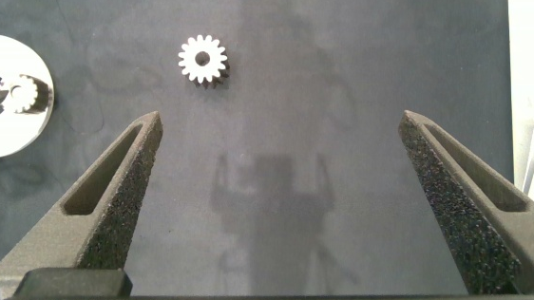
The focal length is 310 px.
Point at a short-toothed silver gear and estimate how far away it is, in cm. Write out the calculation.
Location: (27, 98)
Edges: (23, 75), (23, 112)
Apparent size = 112 - 75 = 37 px
Physical size ≈ 3.9 cm
Depth = focal length × physical size / apparent size = 310 × 3.9 / 37 = 32.7 cm
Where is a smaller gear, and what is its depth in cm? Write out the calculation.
Location: (204, 63)
Edges: (181, 66), (226, 57)
Apparent size = √((226 - 181)² + (66 - 57)²) = 46 px
Physical size ≈ 4.8 cm
Depth = focal length × physical size / apparent size = 310 × 4.8 / 46 = 32.3 cm
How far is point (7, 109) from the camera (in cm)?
32.6
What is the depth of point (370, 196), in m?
0.338
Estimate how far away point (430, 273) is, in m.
0.333
